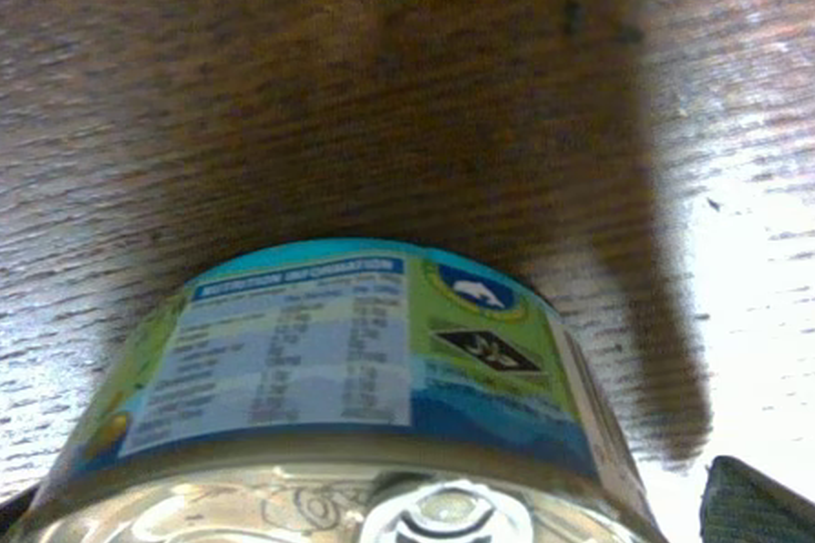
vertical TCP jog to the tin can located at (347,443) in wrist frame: up: 3.4 centimetres
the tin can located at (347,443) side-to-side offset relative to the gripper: left: 0.5 centimetres
